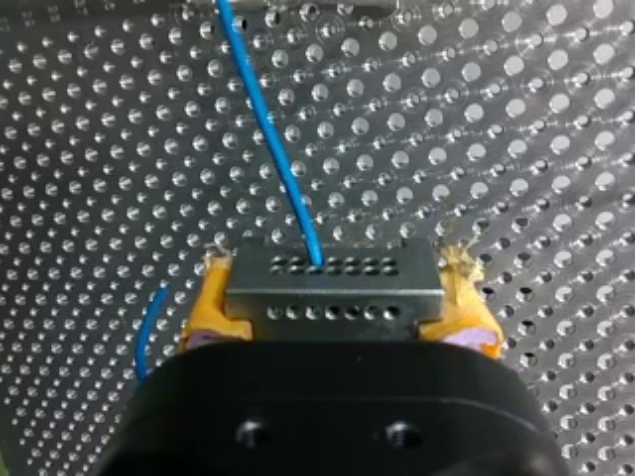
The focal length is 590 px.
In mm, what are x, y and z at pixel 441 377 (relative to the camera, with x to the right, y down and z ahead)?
(17, 19, 81)

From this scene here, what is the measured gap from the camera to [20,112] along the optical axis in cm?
39.5

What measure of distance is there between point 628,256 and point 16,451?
1.640ft

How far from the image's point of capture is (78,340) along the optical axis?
448 mm

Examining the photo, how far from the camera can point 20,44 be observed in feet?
1.241

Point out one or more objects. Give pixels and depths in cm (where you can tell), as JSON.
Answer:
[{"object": "grey connector", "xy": [330, 270], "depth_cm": 12.1}, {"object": "perforated table", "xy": [608, 149], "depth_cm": 28.6}, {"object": "blue cable", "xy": [270, 139]}]

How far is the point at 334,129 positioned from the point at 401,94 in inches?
1.66

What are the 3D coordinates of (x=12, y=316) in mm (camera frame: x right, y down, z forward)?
(-233, 60, 462)

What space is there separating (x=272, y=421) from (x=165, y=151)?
0.315m

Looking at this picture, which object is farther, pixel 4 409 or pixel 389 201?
pixel 4 409

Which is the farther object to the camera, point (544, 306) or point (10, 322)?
point (10, 322)

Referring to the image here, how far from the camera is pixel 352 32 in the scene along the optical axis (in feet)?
1.011

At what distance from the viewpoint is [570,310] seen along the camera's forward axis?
1.043 ft

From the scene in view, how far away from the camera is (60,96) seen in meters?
0.380

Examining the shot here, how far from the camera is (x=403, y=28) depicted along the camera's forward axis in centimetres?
29.9

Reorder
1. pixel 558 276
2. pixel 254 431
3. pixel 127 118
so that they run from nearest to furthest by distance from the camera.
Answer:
1. pixel 254 431
2. pixel 558 276
3. pixel 127 118

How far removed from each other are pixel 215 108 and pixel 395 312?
0.258 m

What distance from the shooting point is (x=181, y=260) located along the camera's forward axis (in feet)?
1.286
